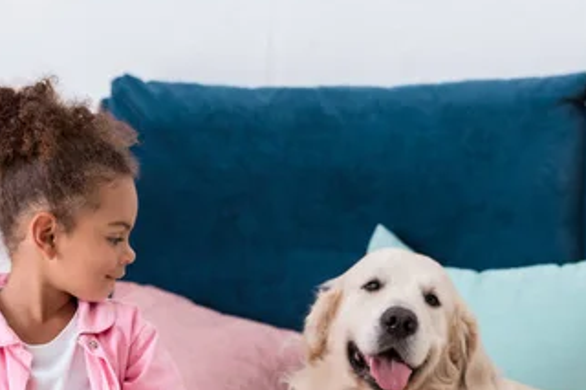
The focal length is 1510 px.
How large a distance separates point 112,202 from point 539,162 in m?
1.37

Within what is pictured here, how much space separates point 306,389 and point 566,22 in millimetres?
1453

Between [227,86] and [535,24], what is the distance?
0.77 metres

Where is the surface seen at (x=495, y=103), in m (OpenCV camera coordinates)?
(0.45, -0.20, 3.36)

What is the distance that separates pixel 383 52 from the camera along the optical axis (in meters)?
3.73

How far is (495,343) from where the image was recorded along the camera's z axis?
2.94m

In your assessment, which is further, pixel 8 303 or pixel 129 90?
pixel 129 90

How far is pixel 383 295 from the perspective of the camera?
242 centimetres

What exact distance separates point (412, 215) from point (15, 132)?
1321mm

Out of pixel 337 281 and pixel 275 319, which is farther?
pixel 275 319

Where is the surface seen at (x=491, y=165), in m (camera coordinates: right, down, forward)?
(0.44, -0.06, 3.33)

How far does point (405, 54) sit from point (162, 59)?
62 centimetres

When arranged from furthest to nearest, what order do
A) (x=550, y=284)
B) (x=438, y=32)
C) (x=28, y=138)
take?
(x=438, y=32) → (x=550, y=284) → (x=28, y=138)

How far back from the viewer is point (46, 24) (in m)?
3.88

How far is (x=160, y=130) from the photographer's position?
11.3 feet

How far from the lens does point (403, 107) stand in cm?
339

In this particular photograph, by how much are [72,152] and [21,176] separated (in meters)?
0.09

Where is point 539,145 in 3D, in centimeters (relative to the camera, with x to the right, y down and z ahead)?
(54, -11, 332)

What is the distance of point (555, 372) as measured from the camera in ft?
9.52

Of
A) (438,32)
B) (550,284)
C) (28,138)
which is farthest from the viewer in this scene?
(438,32)

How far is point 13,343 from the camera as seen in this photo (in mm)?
2177

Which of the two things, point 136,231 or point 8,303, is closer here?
point 8,303

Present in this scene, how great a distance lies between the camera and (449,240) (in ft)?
10.9
